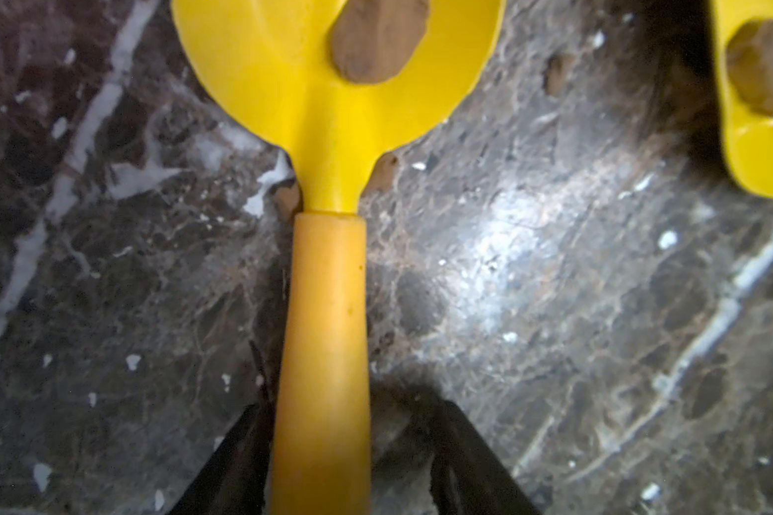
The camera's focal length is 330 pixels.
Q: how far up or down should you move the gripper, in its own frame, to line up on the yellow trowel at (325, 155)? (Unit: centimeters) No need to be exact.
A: up 7cm
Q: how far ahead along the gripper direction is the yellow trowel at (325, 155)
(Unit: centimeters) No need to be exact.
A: 1cm
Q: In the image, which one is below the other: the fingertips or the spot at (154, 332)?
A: the fingertips
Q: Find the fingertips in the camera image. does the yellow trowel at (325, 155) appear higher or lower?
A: higher
